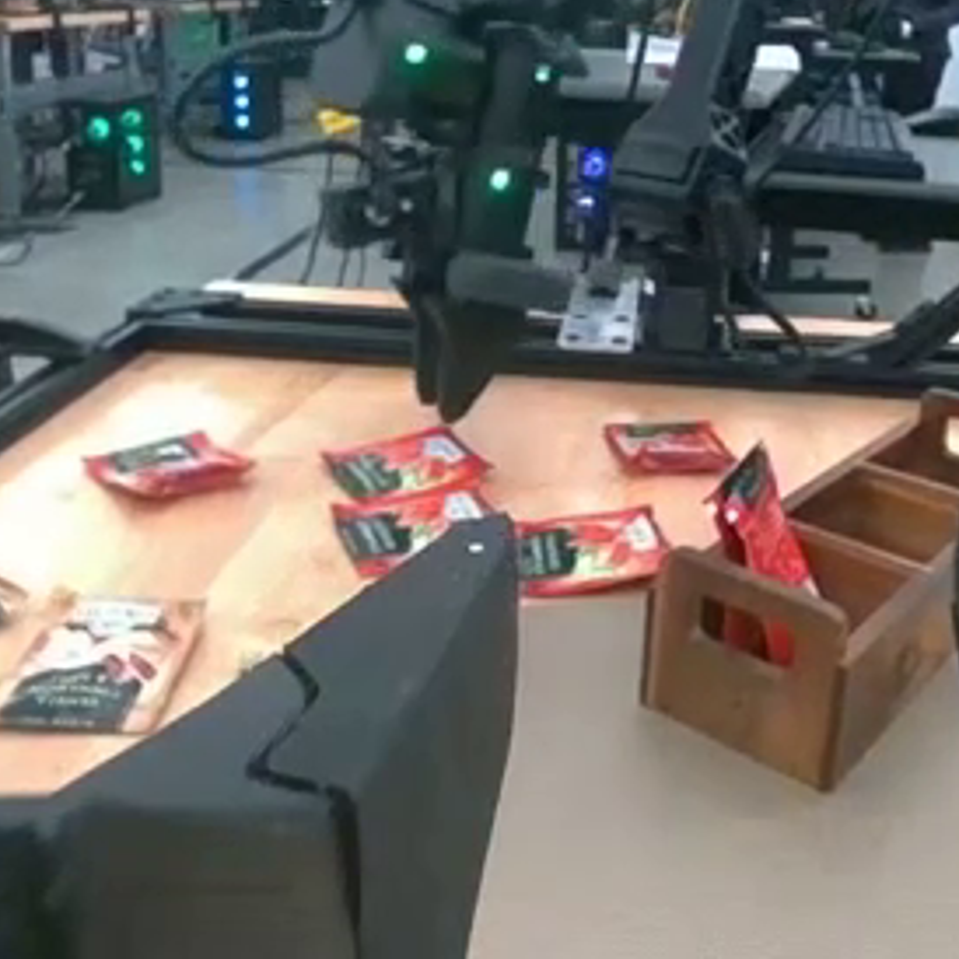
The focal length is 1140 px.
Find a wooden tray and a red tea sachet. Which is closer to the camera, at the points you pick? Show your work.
Wooden tray: pixel (803, 715), depth ≈ 38.5 cm
Red tea sachet: pixel (421, 463), depth ≈ 61.2 cm
Comparison: 38.5 < 61.2
Answer: wooden tray
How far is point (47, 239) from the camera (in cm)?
426.1
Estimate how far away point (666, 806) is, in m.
0.372
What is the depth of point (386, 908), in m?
0.066
